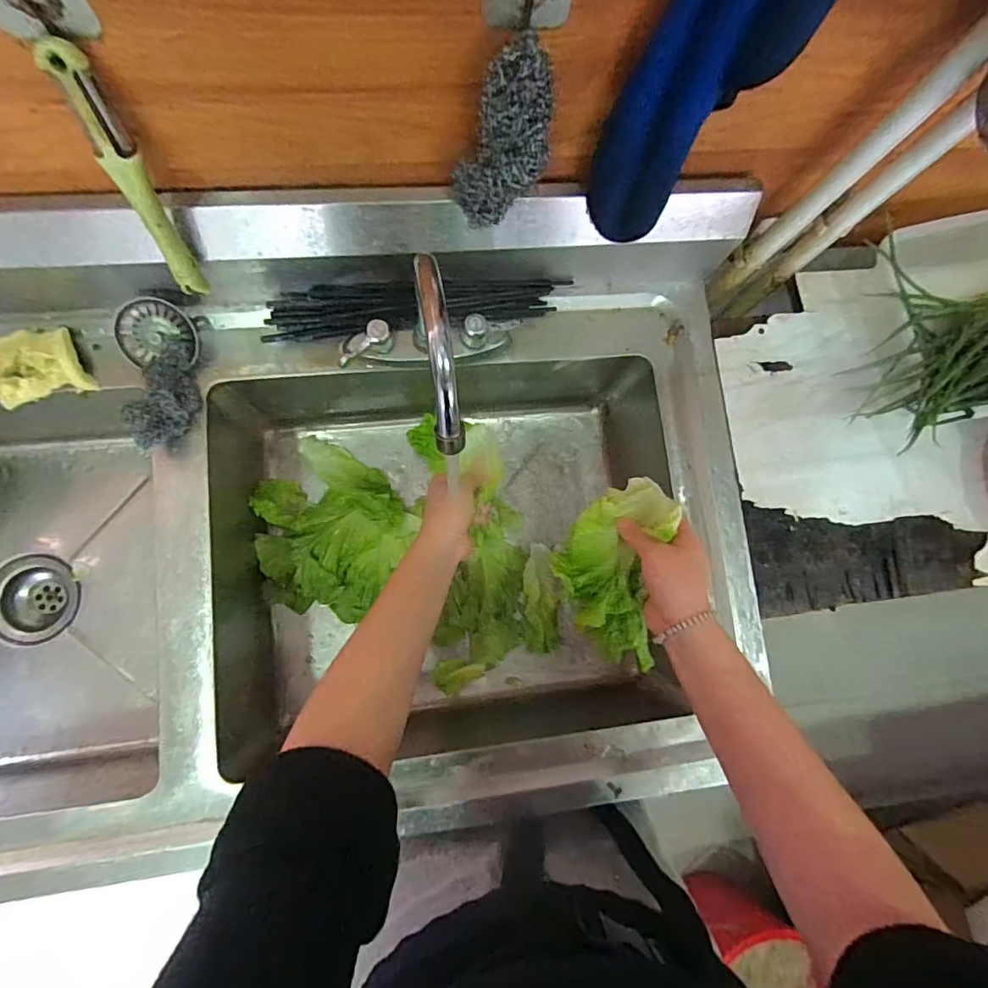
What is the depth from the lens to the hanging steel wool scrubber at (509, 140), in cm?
40.6
